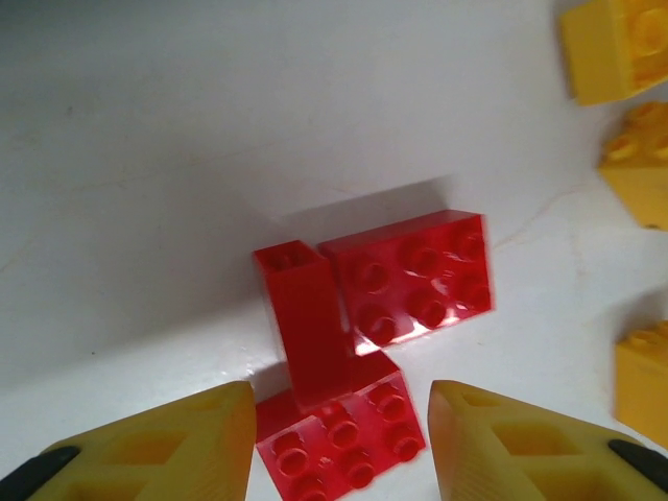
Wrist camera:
(1) Estimate the camera's range to the red legos at (x=408, y=277). I need it in meters. Return JSON.
Solution: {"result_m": 0.118}
(2) What's the distance between the red legos at (x=408, y=277) and pixel (x=504, y=48) in meters? Return JSON.
Solution: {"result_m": 0.085}
(3) What's the depth to pixel (x=90, y=271) in meters? Return JSON.
Solution: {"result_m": 0.111}
(4) What's the range from the camera to pixel (x=504, y=48) in meters? Return JSON.
Solution: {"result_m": 0.136}
